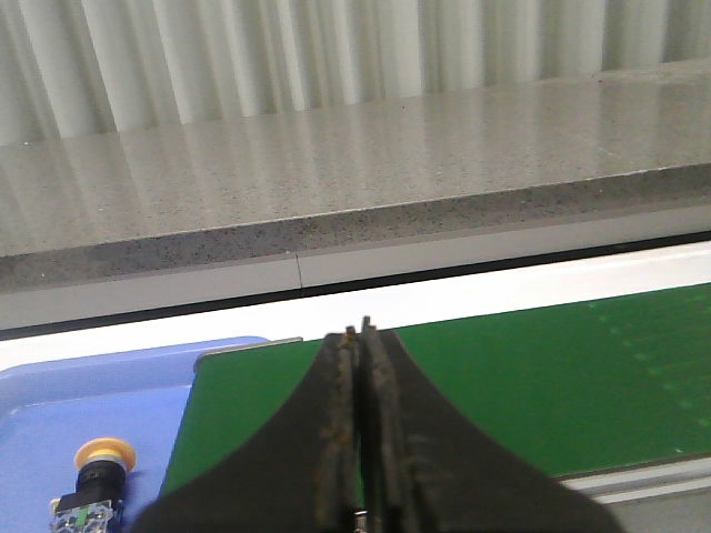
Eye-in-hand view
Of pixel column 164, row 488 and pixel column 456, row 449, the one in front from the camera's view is pixel column 456, row 449.
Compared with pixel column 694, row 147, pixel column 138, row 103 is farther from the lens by 41.4 cm.
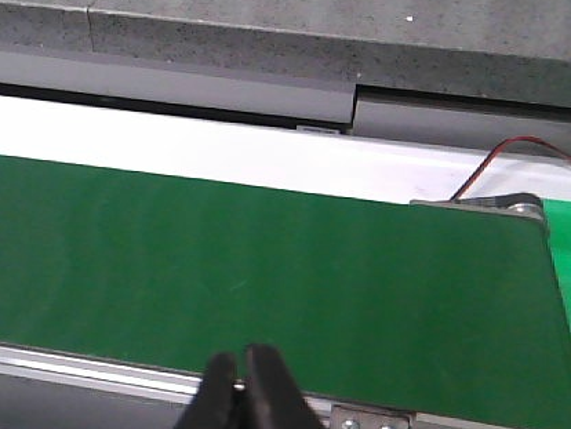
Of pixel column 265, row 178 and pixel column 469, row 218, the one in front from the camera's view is pixel column 469, row 218.
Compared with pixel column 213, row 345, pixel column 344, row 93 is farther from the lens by 26.4 cm.
